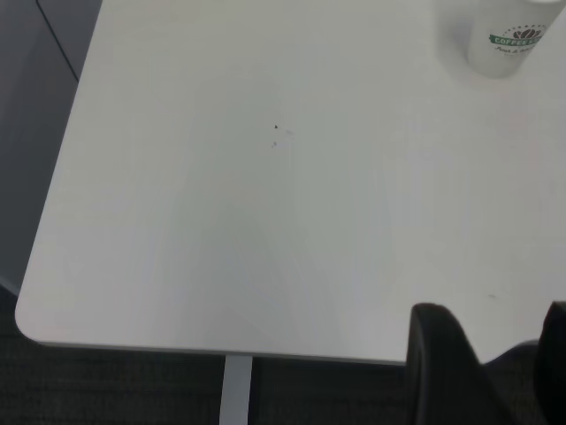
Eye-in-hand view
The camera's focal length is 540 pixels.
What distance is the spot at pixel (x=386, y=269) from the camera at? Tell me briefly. Estimated at 49.6 cm.
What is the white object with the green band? It is a paper coffee cup with a printed logo.
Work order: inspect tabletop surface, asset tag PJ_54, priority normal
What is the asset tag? PJ_54
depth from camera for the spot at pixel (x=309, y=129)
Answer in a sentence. It's about 56.3 cm away.
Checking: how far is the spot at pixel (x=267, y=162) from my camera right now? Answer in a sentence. The depth is 54.7 cm.
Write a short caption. A robot gripper hovers over a nearly empty white table.
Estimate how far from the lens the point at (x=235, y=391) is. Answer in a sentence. I'd estimate 116.3 cm.
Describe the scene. A mostly bare white tabletop with rounded corners fills the view, with a paper cup near its far right edge. Black gripper fingers reach in from the lower right. Below the table's near edge there is a dark floor and a pale grey bar.
